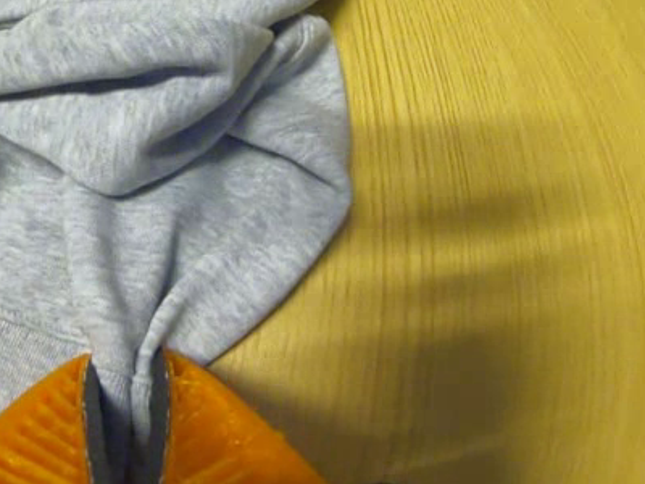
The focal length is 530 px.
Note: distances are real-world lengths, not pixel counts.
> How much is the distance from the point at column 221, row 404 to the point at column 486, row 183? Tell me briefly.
14.5 cm
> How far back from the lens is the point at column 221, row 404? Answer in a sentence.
It's 12.2 cm away.
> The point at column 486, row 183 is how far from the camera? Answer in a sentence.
It's about 21.1 cm away.
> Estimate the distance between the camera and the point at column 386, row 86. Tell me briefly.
22.5 cm from the camera.
